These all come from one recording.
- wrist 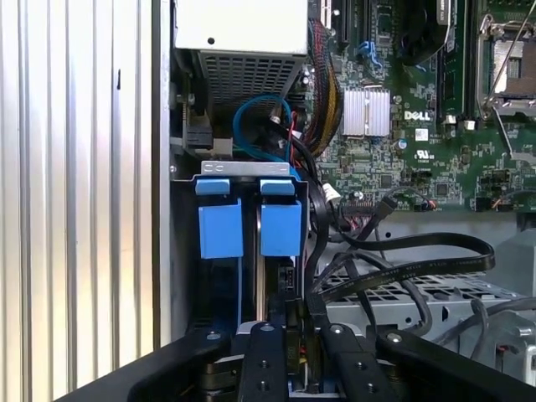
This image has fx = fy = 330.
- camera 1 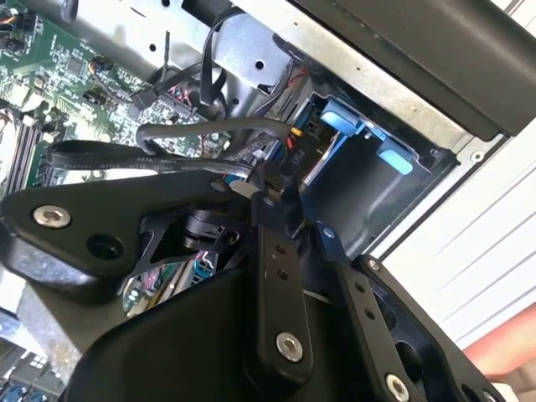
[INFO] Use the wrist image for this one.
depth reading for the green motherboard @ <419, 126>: 32 centimeters
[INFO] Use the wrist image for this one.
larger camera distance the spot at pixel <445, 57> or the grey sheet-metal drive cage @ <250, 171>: The spot at pixel <445, 57>
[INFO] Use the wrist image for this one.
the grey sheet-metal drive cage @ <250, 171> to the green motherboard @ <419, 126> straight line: 22 centimeters
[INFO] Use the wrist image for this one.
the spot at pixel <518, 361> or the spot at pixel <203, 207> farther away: The spot at pixel <518, 361>
